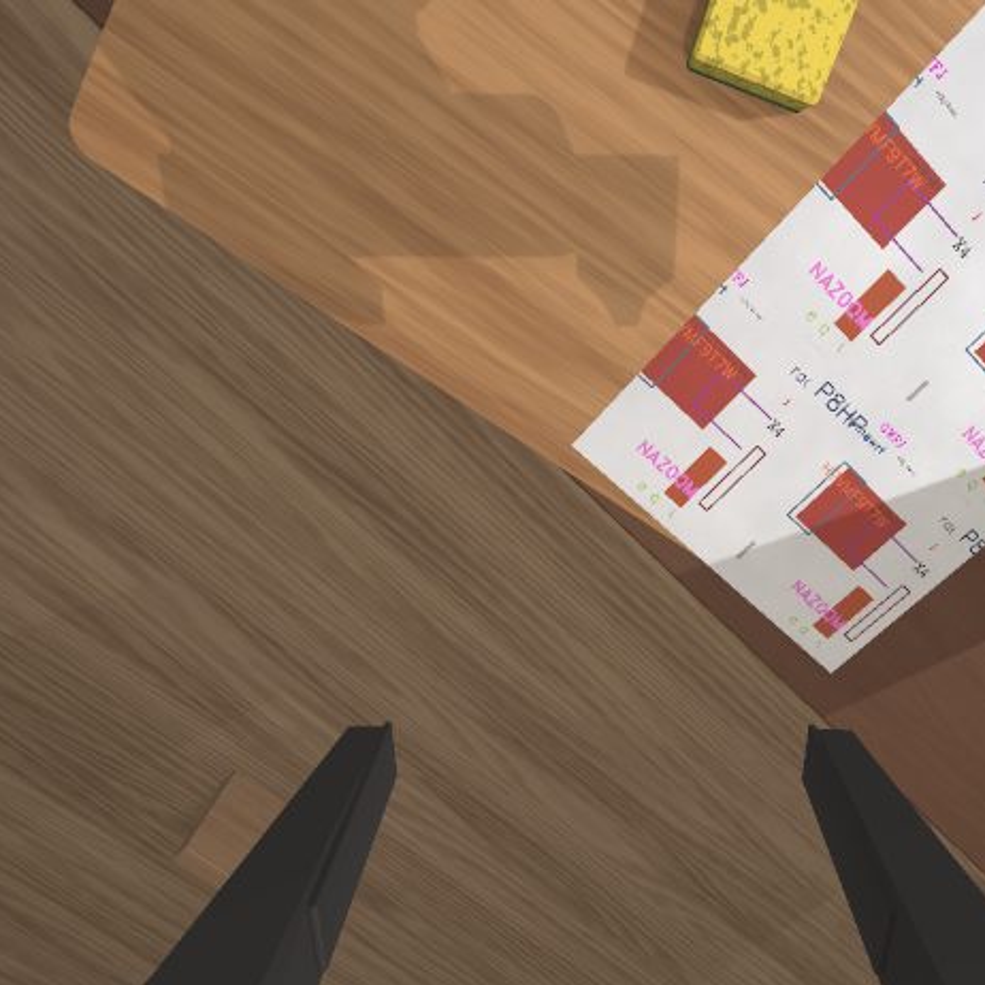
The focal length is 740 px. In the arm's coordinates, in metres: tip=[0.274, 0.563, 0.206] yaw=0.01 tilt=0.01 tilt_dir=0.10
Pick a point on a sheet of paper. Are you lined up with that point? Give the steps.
Sheet of paper: pixel (934, 333)
Where the gripper would land: (592, 419)
Error right in the image ≈ 0.172 m
Error up in the image ≈ 0.046 m
Image right, in the arm's axes = (cos(yaw), sin(yaw)) = (cos(0.01), sin(0.01)) = (1.000, 0.010)
Image up, in the arm's axes = (-sin(yaw), cos(yaw)) = (-0.010, 1.000)
Move = error right × image right + error up × image up = 0.172 × (1.000, 0.010) + 0.046 × (-0.010, 1.000) = (0.172, 0.048) m
New position = tip + move = (0.274, 0.563) + (0.172, 0.048) = (0.446, 0.611) m
Distance to move = √(0.172² + 0.048²) = 0.179 m
Lined up (within 0.02 m)? 0.179 ≥ 0.02, so no
